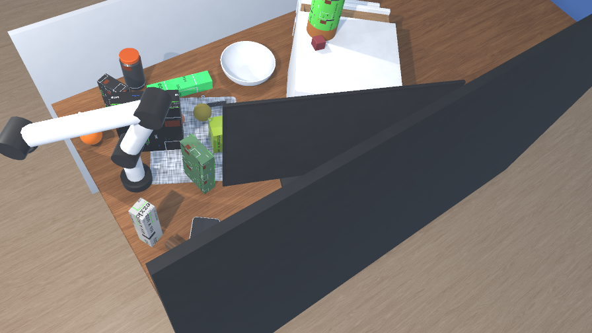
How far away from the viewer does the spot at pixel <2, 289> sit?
2.02 m.
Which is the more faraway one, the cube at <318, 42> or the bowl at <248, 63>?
The bowl.
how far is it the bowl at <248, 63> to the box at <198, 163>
0.54 m.
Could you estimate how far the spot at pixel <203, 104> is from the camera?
1.45 m.
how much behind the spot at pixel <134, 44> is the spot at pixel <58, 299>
0.31 m.
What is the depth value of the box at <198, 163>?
1.22 m.
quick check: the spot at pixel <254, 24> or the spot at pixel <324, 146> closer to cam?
The spot at pixel <324, 146>.
